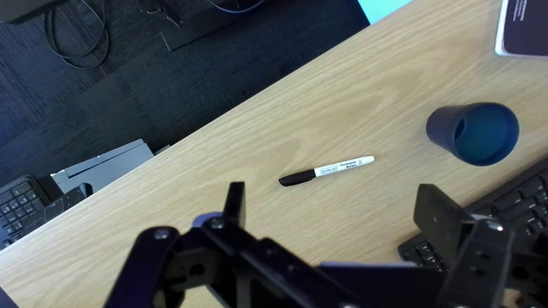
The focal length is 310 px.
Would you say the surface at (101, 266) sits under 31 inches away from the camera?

Yes.

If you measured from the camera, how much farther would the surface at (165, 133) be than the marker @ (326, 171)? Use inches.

29.4 inches.

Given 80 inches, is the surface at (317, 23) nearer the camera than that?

Yes.

